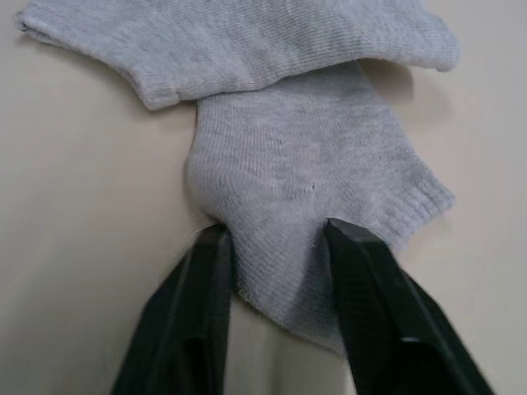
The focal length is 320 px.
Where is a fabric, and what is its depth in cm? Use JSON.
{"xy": [179, 49], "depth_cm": 11.6}
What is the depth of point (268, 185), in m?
0.10
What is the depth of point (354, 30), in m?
0.11
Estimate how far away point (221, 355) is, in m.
0.07
